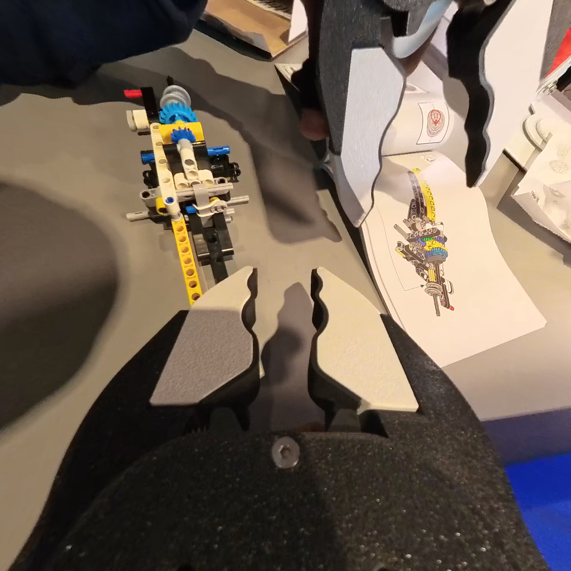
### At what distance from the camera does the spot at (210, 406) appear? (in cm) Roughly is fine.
6 centimetres.

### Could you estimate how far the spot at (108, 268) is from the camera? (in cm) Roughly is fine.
16 centimetres.

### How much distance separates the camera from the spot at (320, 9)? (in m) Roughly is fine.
0.09 metres.

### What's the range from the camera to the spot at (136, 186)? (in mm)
188 millimetres.

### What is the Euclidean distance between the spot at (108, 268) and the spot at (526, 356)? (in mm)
307 millimetres.

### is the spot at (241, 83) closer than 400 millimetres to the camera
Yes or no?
Yes.

